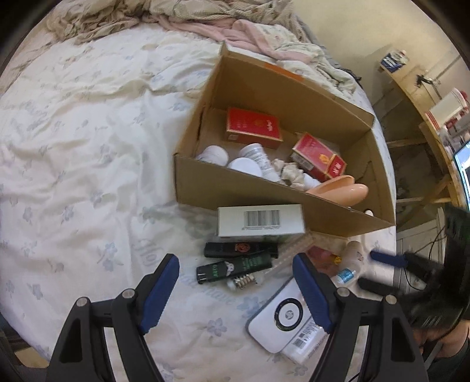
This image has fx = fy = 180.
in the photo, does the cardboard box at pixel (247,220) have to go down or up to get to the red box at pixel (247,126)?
up

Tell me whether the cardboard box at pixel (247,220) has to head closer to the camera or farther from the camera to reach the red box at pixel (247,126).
farther

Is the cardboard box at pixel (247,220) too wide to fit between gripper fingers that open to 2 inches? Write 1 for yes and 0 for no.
0

